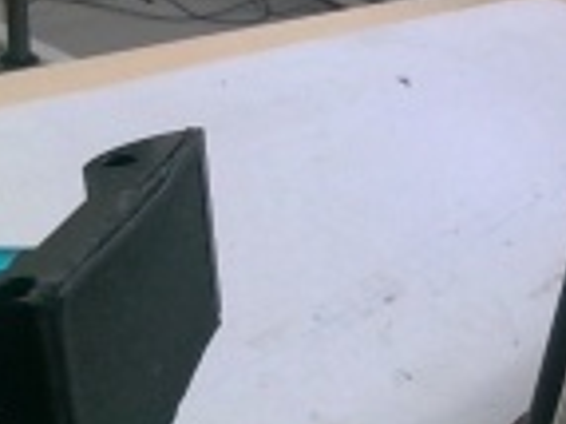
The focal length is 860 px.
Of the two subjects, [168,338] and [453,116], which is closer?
[168,338]

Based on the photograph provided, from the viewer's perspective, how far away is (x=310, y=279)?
0.318 meters

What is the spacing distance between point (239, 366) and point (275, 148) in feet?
0.497

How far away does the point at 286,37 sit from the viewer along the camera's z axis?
1.756 ft

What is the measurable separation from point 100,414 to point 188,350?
0.022 m

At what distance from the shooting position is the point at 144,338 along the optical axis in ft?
0.292

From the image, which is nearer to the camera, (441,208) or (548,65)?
(441,208)

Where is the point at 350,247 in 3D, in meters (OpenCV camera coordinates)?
(0.028, 0.014, 0.339)

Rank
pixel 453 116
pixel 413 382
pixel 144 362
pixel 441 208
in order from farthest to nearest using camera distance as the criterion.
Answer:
pixel 453 116 > pixel 441 208 > pixel 413 382 > pixel 144 362

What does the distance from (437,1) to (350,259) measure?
37.4 cm

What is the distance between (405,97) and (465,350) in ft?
0.698

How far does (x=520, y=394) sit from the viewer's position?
0.891 ft

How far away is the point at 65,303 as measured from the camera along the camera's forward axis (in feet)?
0.240

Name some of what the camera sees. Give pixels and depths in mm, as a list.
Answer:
- rack [564,326]: 182 mm

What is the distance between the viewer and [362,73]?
1.626 feet

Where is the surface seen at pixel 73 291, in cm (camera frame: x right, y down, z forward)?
(-1.7, 0.6, 7.4)

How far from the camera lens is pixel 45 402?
7.4cm

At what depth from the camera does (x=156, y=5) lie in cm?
234.3
